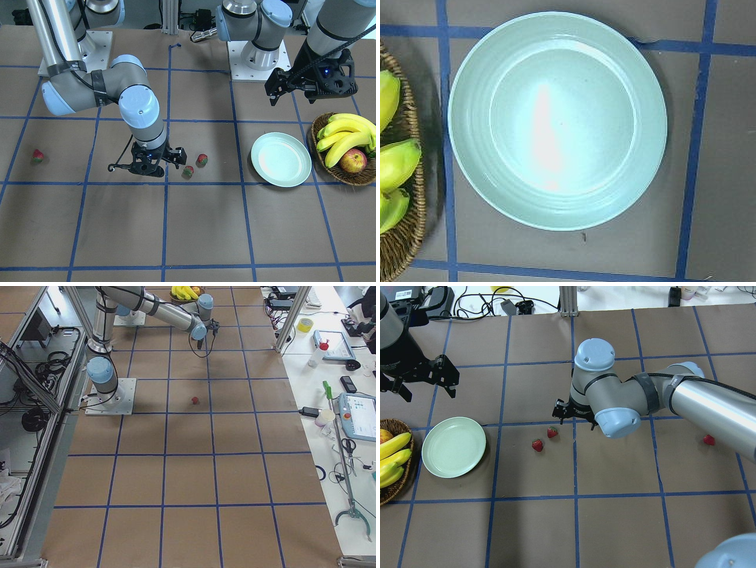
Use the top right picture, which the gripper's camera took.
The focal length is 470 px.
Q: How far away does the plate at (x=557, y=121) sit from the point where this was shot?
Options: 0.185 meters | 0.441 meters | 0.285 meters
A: 0.441 meters
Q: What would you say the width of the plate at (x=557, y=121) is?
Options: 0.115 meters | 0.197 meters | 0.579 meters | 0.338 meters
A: 0.197 meters
